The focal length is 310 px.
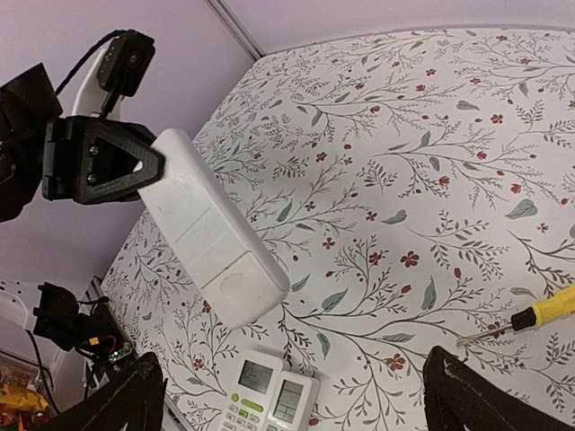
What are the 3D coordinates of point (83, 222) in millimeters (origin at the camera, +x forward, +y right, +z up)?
(568, -449, -18)

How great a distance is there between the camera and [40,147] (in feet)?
0.73

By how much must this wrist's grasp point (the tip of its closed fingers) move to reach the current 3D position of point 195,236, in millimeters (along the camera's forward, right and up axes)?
(88, -58, 38)

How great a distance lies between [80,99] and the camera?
19.9cm

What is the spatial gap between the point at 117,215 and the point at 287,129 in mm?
434

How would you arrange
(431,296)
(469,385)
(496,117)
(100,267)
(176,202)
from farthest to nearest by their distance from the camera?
(100,267) → (496,117) → (431,296) → (176,202) → (469,385)

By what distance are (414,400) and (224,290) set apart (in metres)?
0.18

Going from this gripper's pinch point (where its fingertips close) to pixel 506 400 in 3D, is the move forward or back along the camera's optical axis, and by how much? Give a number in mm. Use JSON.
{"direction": "back", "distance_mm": 39}

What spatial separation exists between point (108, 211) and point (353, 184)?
543 millimetres

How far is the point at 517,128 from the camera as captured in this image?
26.8cm

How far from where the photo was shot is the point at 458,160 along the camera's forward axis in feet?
0.96

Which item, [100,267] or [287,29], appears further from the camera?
[287,29]

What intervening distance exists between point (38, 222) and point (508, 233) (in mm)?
771

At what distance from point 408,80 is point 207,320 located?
43.7 cm

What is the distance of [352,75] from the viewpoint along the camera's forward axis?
48.1 cm

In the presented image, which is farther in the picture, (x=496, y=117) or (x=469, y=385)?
(x=496, y=117)

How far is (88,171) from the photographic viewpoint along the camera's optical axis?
0.630 ft

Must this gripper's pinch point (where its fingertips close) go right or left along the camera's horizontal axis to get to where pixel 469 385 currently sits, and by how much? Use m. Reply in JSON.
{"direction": "right", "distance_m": 0.049}

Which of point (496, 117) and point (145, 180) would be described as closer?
point (145, 180)

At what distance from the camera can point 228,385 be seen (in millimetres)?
297

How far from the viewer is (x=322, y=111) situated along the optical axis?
46.8 centimetres

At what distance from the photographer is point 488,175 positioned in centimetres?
26.5

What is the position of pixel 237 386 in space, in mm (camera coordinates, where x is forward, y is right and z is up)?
(273, -51, -174)

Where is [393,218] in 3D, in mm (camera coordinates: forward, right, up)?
(304, 108, -5)

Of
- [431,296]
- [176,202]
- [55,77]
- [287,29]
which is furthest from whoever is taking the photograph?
[287,29]

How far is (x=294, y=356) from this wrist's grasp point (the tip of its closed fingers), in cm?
20.6

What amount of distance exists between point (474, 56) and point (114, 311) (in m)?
0.74
